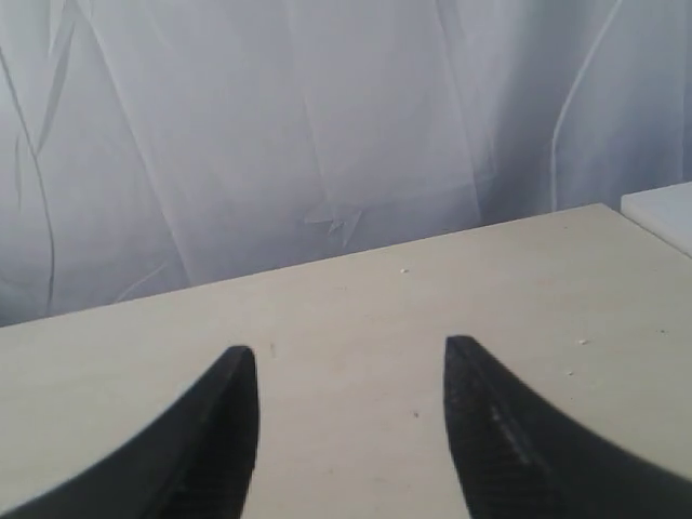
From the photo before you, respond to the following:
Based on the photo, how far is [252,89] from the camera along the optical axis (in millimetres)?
721

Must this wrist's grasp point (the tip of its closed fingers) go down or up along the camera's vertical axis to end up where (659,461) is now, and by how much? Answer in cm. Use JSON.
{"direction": "down", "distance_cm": 11.0}

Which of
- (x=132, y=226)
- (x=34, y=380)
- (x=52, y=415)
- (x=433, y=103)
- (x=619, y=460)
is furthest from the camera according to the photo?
(x=132, y=226)

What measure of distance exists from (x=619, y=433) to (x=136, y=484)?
1.260 ft

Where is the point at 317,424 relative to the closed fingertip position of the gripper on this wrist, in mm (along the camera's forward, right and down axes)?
(314, -24, 118)

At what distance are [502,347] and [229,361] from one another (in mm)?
409

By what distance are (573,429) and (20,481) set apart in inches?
19.83

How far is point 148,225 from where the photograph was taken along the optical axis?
31.45 inches

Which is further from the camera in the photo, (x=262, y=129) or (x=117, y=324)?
(x=262, y=129)

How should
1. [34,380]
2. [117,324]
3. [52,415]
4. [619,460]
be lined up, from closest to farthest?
[619,460] < [52,415] < [34,380] < [117,324]

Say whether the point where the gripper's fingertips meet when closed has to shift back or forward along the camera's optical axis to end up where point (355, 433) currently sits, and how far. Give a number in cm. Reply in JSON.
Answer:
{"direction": "forward", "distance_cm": 29.7}

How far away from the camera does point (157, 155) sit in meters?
0.756

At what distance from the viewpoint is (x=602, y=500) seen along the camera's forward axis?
0.060 metres

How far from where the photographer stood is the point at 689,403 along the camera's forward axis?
380 millimetres

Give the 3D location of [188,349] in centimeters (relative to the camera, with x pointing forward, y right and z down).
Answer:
(57.3, -16.7, 12.1)

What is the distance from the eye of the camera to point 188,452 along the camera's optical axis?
0.076 metres

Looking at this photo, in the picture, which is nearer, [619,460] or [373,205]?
[619,460]

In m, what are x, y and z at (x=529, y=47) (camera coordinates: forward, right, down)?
(0.715, 0.246, -0.253)

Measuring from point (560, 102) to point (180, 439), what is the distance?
77.5cm

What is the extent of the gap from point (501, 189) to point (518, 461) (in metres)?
0.760

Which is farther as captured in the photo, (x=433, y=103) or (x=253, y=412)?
(x=433, y=103)

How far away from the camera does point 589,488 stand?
2.49 inches

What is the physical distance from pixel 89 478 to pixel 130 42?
28.50 inches

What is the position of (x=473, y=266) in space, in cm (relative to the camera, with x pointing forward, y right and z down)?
(61.1, 14.7, 3.4)

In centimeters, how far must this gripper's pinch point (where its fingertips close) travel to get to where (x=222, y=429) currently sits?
3.7

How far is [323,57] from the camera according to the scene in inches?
27.86

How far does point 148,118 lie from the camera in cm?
73.4
